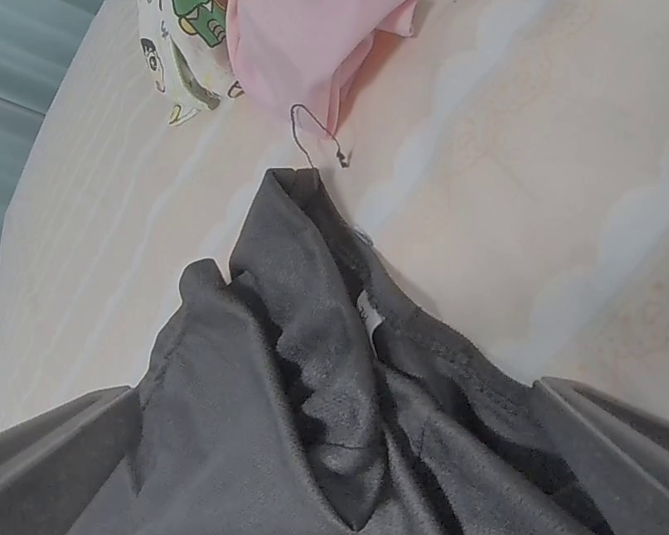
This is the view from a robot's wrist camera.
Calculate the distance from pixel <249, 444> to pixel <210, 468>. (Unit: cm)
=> roughly 3.3 cm
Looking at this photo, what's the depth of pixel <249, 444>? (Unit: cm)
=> Pixel <249, 444> sits about 16.2 cm away.
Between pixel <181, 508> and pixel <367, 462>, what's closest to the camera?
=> That's pixel <367, 462>.
